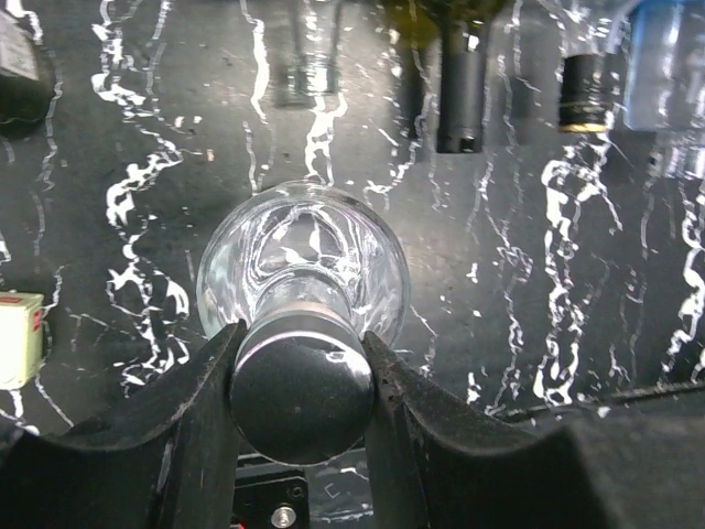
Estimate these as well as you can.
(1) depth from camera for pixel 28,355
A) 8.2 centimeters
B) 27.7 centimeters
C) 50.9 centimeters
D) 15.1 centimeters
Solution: B
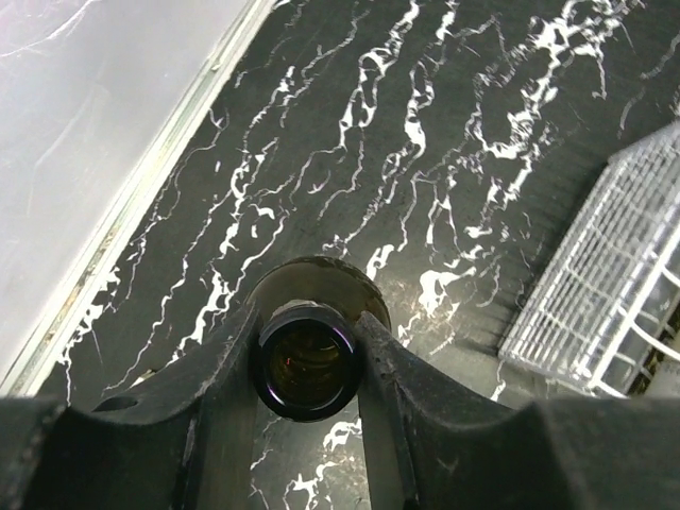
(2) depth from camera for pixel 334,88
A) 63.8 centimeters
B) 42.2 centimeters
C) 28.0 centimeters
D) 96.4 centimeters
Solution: B
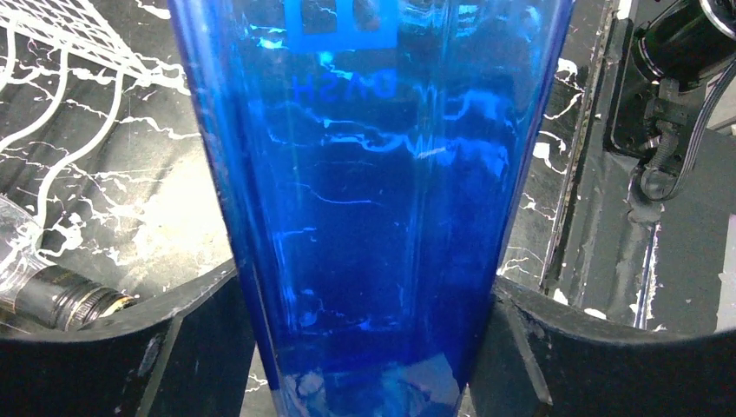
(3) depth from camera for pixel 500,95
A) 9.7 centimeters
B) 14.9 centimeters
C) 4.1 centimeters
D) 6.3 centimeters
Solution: D
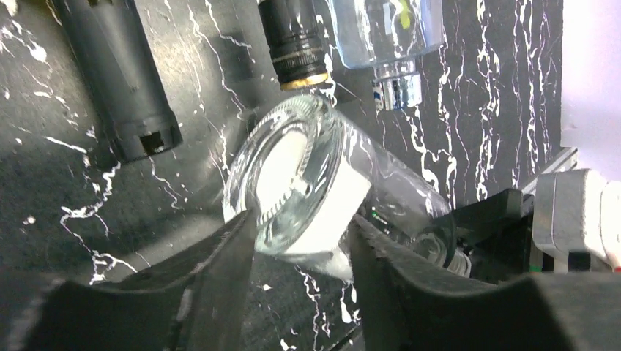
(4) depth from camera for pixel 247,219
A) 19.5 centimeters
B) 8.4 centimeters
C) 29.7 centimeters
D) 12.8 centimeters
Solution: D
